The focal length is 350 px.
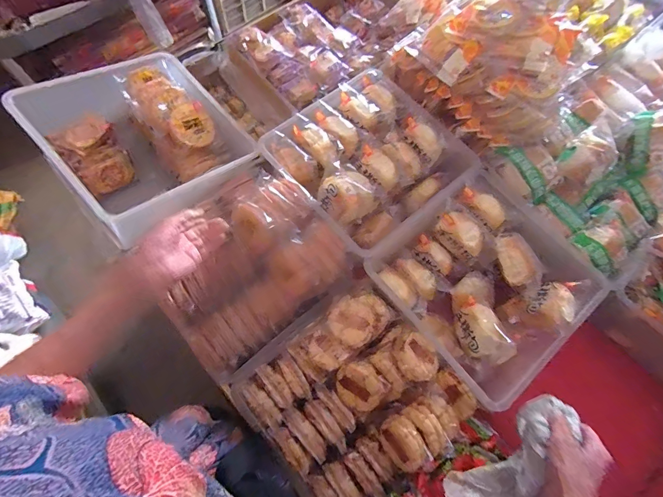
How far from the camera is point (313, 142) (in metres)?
0.648

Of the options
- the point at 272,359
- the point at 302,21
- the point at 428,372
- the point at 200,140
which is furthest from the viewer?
the point at 302,21

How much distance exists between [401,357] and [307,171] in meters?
0.344

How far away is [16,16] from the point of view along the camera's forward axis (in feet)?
3.981

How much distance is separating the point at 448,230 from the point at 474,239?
0.044 metres

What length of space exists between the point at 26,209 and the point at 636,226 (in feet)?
6.941

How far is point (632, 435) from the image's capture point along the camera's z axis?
26.55 inches

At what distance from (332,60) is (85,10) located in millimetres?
1243

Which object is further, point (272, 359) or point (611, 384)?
point (611, 384)

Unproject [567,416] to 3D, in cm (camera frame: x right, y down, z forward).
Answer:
(30.4, 21.7, 45.5)

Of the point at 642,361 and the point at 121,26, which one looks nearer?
the point at 642,361

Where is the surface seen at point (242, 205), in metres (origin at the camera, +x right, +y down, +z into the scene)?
(-0.148, -0.071, 0.585)

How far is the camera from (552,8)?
1.848 feet

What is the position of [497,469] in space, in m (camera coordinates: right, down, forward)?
(0.219, 0.291, 0.465)

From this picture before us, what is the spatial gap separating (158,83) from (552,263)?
794 mm

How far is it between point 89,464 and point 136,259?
228 mm

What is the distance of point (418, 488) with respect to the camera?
1.627 ft

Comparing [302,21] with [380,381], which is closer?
[380,381]

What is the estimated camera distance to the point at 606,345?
2.417ft

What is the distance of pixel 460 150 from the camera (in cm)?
64.4

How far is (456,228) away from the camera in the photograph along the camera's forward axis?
23.64 inches

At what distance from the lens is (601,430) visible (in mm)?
713

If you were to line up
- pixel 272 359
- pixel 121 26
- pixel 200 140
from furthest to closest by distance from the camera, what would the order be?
pixel 121 26 > pixel 200 140 > pixel 272 359
